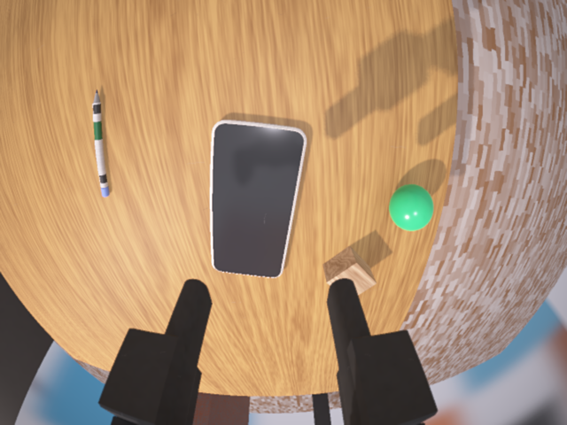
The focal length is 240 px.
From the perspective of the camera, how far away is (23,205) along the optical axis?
19.2 centimetres

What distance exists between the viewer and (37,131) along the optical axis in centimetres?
14.9

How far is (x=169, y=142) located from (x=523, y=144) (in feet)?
6.237

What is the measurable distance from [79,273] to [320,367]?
1.404ft

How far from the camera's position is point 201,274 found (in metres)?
0.239

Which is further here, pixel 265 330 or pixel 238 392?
pixel 238 392

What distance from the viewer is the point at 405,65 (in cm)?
14.2

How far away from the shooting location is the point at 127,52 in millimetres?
130

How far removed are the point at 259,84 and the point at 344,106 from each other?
0.065m

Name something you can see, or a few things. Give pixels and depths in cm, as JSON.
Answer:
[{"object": "pen", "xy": [99, 145], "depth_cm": 16.0}, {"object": "phone", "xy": [253, 195], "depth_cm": 18.6}, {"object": "block", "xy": [349, 269], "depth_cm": 20.3}, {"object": "ball", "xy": [411, 207], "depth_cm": 16.3}]

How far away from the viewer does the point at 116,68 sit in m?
0.136

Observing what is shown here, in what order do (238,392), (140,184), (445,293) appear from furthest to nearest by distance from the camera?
(445,293) → (238,392) → (140,184)

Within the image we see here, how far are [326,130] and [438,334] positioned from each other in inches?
108.22

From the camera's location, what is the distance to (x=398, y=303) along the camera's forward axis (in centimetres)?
27.2

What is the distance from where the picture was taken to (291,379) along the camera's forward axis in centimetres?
38.4

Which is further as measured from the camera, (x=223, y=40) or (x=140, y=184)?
(x=140, y=184)

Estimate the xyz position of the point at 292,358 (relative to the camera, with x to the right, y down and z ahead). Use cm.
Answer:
(1.5, 23.7, 33.4)

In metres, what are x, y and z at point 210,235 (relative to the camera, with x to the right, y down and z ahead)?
(-0.069, 0.021, 0.214)
